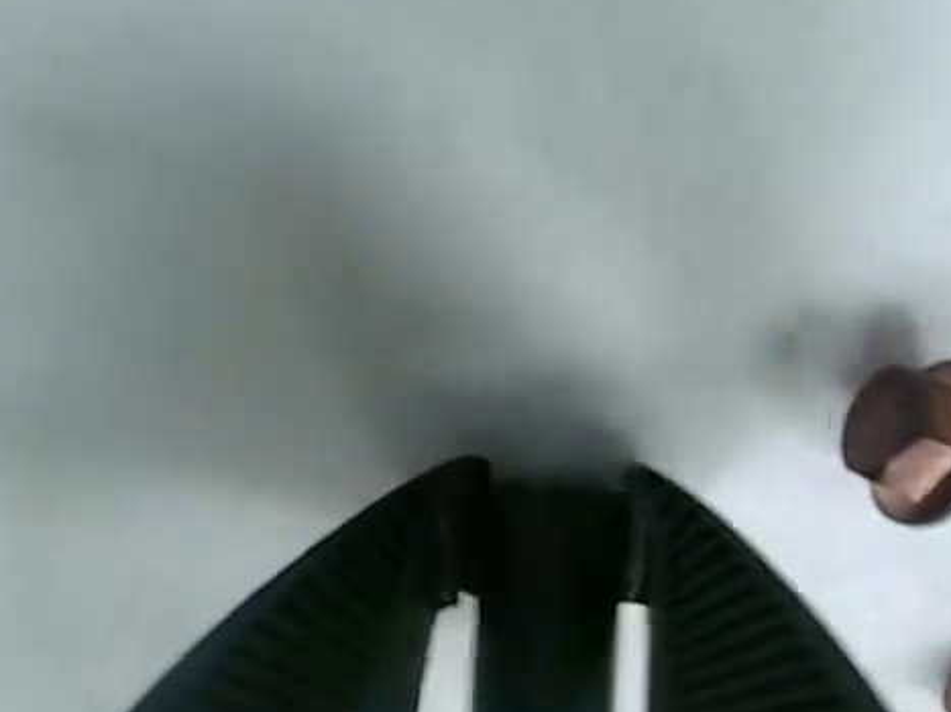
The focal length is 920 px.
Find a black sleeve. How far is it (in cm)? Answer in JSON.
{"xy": [542, 658], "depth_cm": 12.8}
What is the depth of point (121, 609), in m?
0.150
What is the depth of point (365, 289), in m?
0.127
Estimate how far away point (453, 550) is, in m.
0.122
